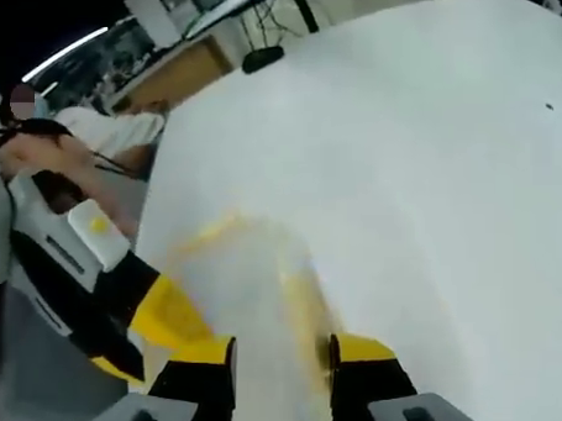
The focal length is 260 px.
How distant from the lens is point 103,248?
0.085m

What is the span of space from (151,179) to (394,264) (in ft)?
1.380

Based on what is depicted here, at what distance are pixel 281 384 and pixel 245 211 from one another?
0.593ft

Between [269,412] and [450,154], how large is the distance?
27.9 cm

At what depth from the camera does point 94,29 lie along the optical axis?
2.856 m

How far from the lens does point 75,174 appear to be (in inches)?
4.50

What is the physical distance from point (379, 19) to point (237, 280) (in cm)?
62.3

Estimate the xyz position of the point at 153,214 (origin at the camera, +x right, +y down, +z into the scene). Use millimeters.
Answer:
(-195, 5, 369)

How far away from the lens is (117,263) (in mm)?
92

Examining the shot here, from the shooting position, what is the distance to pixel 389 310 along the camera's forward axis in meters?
0.170

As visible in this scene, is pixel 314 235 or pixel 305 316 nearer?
pixel 305 316

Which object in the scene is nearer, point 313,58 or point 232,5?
point 313,58

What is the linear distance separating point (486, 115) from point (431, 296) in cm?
21.7

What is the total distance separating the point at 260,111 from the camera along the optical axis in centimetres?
39.5

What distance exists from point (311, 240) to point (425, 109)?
0.204m

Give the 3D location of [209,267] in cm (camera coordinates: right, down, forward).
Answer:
(-7.6, 6.0, 26.5)

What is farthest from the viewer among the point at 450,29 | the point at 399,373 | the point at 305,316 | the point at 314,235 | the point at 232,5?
the point at 232,5

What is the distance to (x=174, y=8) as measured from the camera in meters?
3.531

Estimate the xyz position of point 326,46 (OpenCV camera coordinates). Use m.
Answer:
(0.093, -0.336, 0.455)

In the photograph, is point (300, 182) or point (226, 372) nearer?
point (226, 372)

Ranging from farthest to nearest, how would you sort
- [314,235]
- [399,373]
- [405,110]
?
[405,110]
[314,235]
[399,373]

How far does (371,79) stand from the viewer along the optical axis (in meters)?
0.328

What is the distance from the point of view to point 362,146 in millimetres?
266
